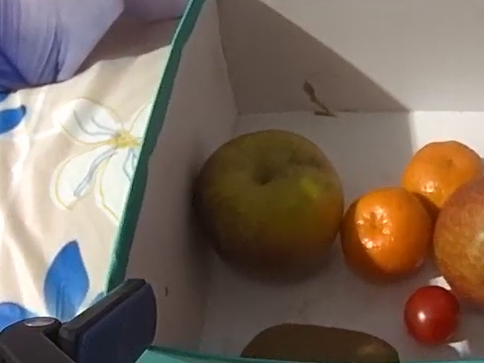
Input: Between the greenish apple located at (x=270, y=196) and the cherry tomato located at (x=432, y=310), which is wider in real life?
Output: The greenish apple
Input: Does the cherry tomato located at (x=432, y=310) have to shift right or left so it's in the horizontal middle of the photo?
Output: Left
Input: To get to the cherry tomato located at (x=432, y=310) in this view, which way must the greenish apple slide, left or right?
Output: Right
Input: The cherry tomato located at (x=432, y=310) is the goal: which vertical direction on screen gets the greenish apple there?
Output: Down
